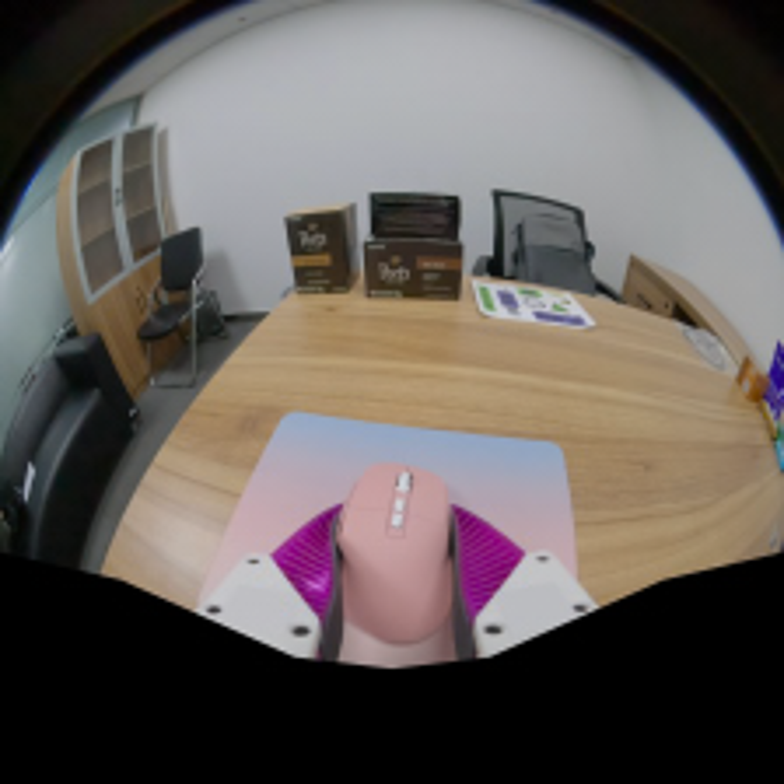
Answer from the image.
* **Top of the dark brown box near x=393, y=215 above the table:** 16 centimeters
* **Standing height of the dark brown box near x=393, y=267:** 9 centimeters
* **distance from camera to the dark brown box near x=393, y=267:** 44 centimeters
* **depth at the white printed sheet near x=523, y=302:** 47 centimeters
